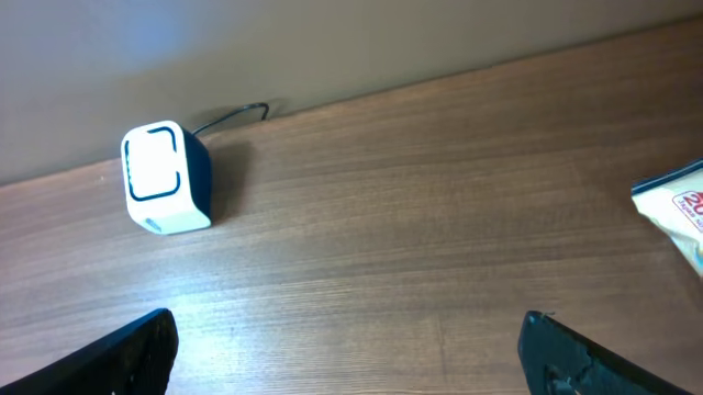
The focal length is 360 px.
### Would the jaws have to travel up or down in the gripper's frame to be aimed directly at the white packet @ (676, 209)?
Down

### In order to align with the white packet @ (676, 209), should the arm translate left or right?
Right

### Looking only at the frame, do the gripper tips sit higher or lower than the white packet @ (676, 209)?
Lower

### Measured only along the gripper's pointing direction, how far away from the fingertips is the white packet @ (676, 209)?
8.1 in

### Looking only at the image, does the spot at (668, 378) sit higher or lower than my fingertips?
Lower

